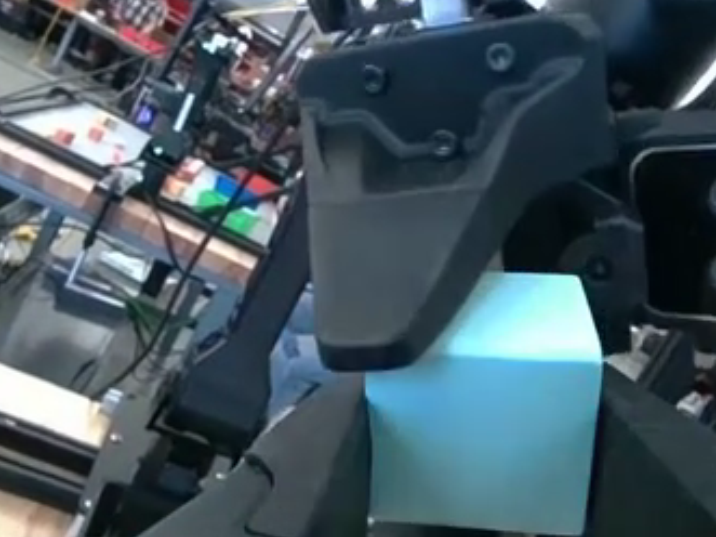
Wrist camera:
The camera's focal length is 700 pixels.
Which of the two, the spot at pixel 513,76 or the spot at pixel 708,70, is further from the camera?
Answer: the spot at pixel 708,70
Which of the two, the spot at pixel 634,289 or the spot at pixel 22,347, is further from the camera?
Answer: the spot at pixel 22,347
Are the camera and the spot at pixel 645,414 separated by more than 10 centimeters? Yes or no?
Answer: no
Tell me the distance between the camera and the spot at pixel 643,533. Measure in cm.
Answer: 7.2 centimeters
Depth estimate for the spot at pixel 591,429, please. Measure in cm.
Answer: 8.9 centimeters
